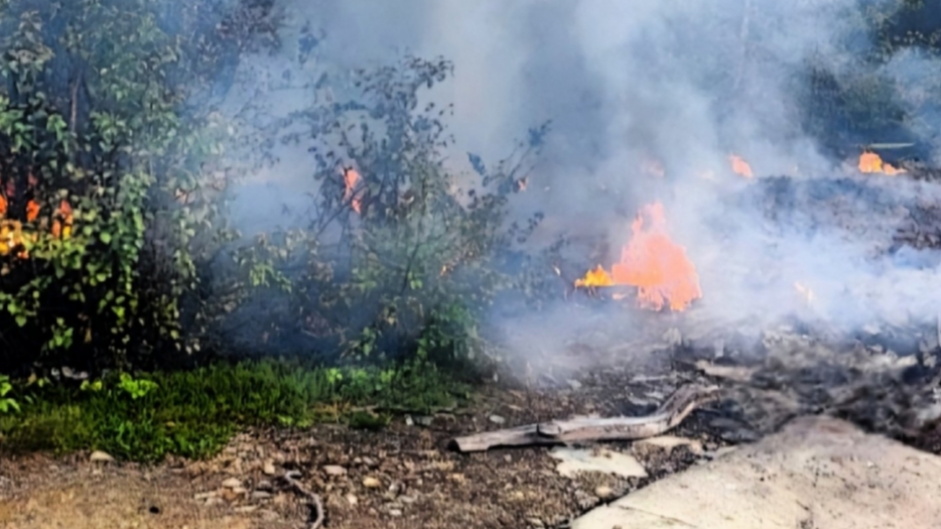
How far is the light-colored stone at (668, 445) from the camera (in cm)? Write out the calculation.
Endpoints: (635, 442), (703, 446)
Actual size ≈ 29.0 cm
Size in the image = √((703 - 635)² + (446 - 442)²) = 68 px
Focal length ≈ 1030 px
Distance = focal length · actual size / size in the image = 1030 · 29.0 / 68 = 439.3 cm
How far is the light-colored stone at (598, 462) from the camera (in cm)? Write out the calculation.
Endpoints: (555, 465), (644, 466)
Actual size ≈ 36.1 cm
Size in the image = √((644 - 555)² + (466 - 465)²) = 89 px
Distance = focal length · actual size / size in the image = 1030 · 36.1 / 89 = 417.8 cm
